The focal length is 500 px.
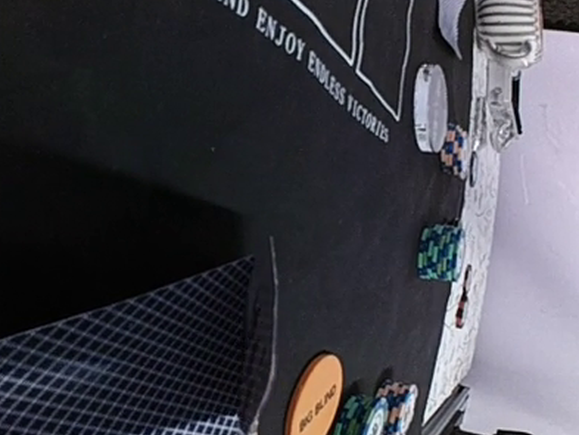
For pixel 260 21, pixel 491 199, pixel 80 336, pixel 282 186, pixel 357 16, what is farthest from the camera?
pixel 491 199

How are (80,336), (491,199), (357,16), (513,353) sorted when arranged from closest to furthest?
(80,336), (357,16), (491,199), (513,353)

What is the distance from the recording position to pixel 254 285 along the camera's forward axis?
0.506 ft

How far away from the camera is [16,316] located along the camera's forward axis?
0.085m

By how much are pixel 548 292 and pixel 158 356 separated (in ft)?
2.829

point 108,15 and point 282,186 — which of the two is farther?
point 282,186

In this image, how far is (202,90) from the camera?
127 millimetres

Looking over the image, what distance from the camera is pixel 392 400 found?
0.299 metres

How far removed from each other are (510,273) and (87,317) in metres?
0.879

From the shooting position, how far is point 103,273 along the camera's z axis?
104mm

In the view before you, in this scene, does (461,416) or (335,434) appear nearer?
(335,434)

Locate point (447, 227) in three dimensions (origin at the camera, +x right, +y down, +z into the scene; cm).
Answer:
(11.4, 0.7, 35.3)

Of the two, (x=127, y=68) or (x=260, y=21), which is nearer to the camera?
(x=127, y=68)

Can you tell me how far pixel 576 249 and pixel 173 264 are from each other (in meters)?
0.866

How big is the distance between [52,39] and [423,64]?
0.276m

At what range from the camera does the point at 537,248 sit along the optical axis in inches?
32.85

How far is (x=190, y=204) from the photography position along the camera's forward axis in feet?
0.420

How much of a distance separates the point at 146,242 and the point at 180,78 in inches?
1.63

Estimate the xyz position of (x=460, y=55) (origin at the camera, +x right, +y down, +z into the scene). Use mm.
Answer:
(153, -141, 411)

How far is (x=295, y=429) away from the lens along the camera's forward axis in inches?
7.73

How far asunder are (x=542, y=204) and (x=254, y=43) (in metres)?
0.837

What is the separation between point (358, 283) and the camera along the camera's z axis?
24.4 cm

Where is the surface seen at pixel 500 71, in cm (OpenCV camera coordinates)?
(28.4, -19.1, 61.4)
